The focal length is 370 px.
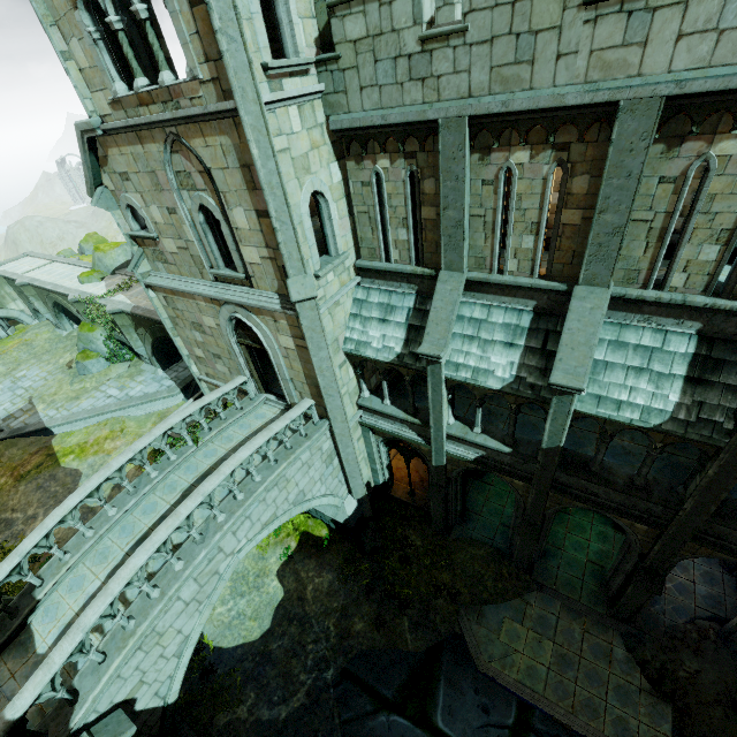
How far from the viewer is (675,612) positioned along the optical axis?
1221 centimetres

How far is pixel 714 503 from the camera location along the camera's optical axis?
817cm

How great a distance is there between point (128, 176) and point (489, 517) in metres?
17.6

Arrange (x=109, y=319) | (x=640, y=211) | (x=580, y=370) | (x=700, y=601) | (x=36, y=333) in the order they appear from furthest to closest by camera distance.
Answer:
(x=36, y=333)
(x=109, y=319)
(x=700, y=601)
(x=580, y=370)
(x=640, y=211)

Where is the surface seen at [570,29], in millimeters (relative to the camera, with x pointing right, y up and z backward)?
(3252, 5457, -5930)

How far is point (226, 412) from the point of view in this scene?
13281 mm

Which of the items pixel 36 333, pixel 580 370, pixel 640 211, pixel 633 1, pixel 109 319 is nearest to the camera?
pixel 633 1

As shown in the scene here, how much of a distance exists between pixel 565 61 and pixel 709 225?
3.85m

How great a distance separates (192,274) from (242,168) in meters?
4.89

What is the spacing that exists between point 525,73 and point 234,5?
5.16 meters

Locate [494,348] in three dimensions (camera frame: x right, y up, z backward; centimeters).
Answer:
(326, 52, -954)

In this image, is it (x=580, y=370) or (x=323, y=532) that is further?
(x=323, y=532)

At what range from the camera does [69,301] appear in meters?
25.2

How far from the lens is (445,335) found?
9.55m

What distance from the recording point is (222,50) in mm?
6547

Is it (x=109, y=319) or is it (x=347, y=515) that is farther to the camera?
(x=109, y=319)

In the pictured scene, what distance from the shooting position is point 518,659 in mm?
12000

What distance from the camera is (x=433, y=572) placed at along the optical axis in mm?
14258

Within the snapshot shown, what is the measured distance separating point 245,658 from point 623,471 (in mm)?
13758

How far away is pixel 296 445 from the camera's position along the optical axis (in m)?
11.6

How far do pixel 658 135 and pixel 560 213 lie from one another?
1.85m

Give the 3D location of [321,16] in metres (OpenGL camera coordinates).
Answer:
(-1.01, 7.59, -7.95)
